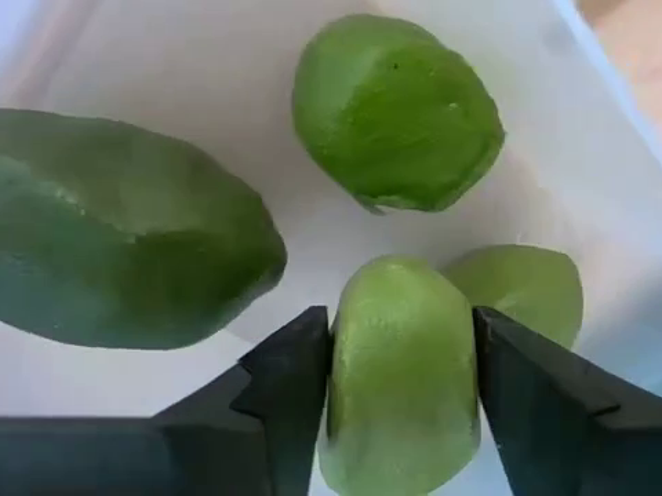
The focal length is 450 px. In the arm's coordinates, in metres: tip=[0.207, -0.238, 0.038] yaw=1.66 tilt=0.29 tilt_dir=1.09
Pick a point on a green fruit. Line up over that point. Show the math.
Green fruit: at (402, 372)
Spot straight below the gripper: (405, 329)
Error right in the image ≈ -0.007 m
Error up in the image ≈ 0.008 m, after correcting for the viewing angle (in raw pixels, the point is below the landing spot)
Image right, in the arm's axes = (cos(yaw), sin(yaw)) = (cos(1.66), sin(1.66)) = (-0.089, 0.996)
Image up, in the arm's axes = (-sin(yaw), cos(yaw)) = (-0.996, -0.089)
Move = error right × image right + error up × image up = -0.007 × (-0.089, 0.996) + 0.008 × (-0.996, -0.089) = (-0.007, -0.008) m
New position = tip + move = (0.207, -0.238) + (-0.007, -0.008) = (0.200, -0.246) m
Distance to move = √((-0.007)² + (-0.008)²) = 0.011 m
Already lined up (within 0.02 m)? 0.011 < 0.02, so yes
